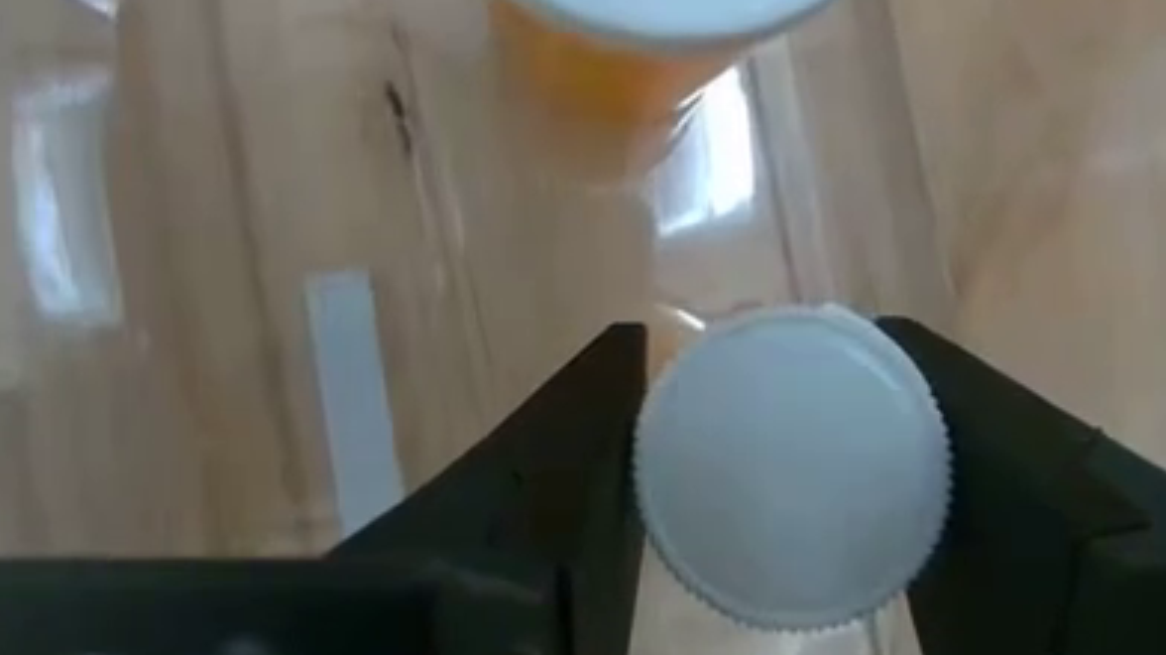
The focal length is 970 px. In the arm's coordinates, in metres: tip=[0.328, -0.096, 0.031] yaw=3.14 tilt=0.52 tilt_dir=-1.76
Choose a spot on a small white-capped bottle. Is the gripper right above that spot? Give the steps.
Small white-capped bottle: pixel (786, 462)
Going straight down, the gripper lands at: (729, 356)
Error right in the image ≈ -0.001 m
Error up in the image ≈ -0.008 m
Image right, in the arm's axes = (cos(yaw), sin(yaw)) = (cos(3.14), sin(3.14)) = (-1.000, 0.002)
Image up, in the arm's axes = (-sin(yaw), cos(yaw)) = (-0.002, -1.000)
Move = error right * image right + error up * image up = -0.001 * (-1.000, 0.002) + (-0.008) * (-0.002, -1.000) = (0.001, 0.008) m
Target = tip + move = (0.328, -0.096) + (0.001, 0.008) = (0.329, -0.088) m
Length of the move = sqrt(0.001^2 + 0.008^2) = 0.008 m
Lined up (within 0.02 m)? 0.008 < 0.02, so yes
